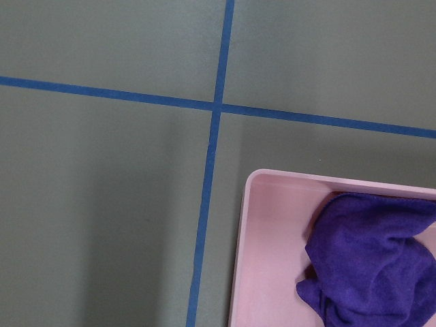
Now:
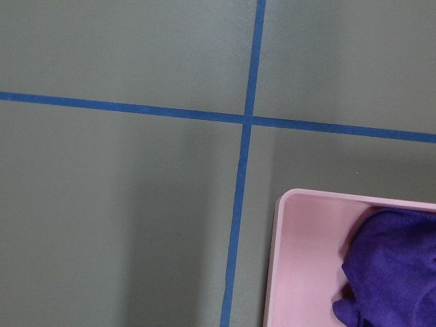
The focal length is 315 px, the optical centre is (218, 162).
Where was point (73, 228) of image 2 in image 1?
[36, 215]
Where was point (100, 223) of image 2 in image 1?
[65, 210]
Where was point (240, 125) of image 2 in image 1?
[210, 112]
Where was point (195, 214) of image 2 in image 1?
[163, 199]
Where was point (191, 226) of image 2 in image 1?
[159, 212]
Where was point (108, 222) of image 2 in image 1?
[74, 208]
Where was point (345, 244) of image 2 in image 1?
[308, 227]
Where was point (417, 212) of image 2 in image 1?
[374, 196]
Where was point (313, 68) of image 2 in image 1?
[280, 59]
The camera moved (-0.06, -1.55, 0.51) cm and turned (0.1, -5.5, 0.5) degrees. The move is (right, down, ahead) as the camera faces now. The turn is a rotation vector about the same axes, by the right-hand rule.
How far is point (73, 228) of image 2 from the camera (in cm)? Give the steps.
Match in image 1: (36, 215)
Lens distortion: small
Corrected for the turn = (36, 215) rotated by (-0.1, 5.5, -0.5) degrees = (75, 214)
Parallax in y = 214 - 228 = -14 px
Pixels from centre = 214 - 162 = 52 px
Depth = (focal length * move down - pixels from centre * move ahead) / parallax = (315 * (-1.55) - 52 * 0.51) / (-14) = (-488.25 - 26.52) / (-14) = -514.77 / (-14) = 36.8 cm
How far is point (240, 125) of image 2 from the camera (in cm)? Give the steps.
Match in image 1: (210, 112)
Lens distortion: small
Corrected for the turn = (210, 112) rotated by (-0.1, 5.5, -0.5) degrees = (240, 112)
Parallax in y = 112 - 125 = -13 px
Pixels from centre = 112 - 162 = -50 px
Depth = (focal length * move down - pixels from centre * move ahead) / parallax = (315 * (-1.55) - (-50) * 0.51) / (-13) = (-488.25 - (-25.5)) / (-13) = -462.75 / (-13) = 35.6 cm
